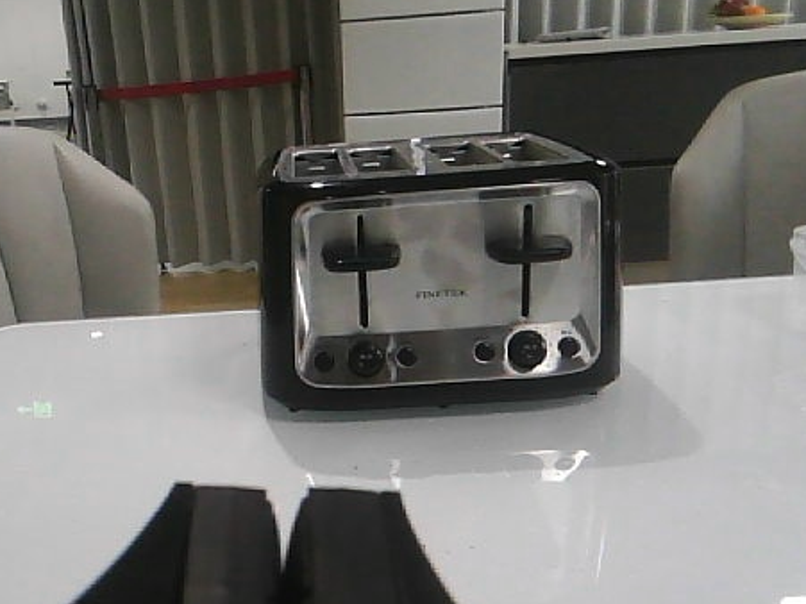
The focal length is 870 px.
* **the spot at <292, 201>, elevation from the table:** 0.162 m
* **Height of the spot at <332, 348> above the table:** 0.055 m
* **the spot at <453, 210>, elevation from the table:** 0.149 m
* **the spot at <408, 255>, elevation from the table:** 0.120 m
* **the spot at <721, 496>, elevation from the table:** 0.000 m
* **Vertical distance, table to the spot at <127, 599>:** 0.211 m
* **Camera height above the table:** 0.263 m
